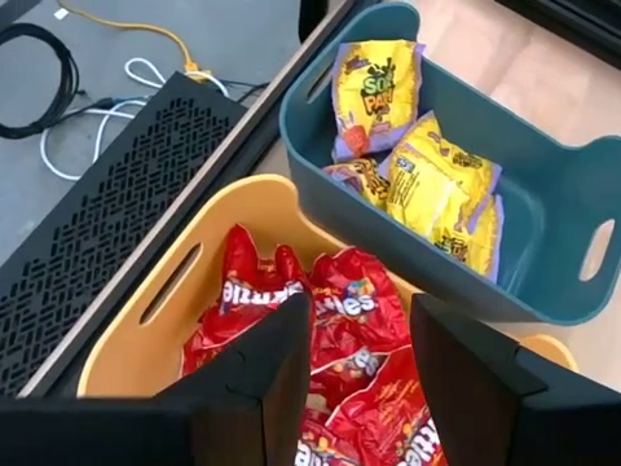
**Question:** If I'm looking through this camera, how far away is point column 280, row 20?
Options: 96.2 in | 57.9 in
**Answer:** 57.9 in

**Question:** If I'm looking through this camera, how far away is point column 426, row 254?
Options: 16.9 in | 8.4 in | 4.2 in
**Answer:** 8.4 in

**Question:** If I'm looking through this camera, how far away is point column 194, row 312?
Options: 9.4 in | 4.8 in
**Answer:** 9.4 in

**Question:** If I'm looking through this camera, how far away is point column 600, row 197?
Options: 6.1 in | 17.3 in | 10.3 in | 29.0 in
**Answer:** 10.3 in

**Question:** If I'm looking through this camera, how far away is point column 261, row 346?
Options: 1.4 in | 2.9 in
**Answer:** 2.9 in

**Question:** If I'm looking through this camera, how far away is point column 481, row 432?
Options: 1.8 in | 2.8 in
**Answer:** 2.8 in

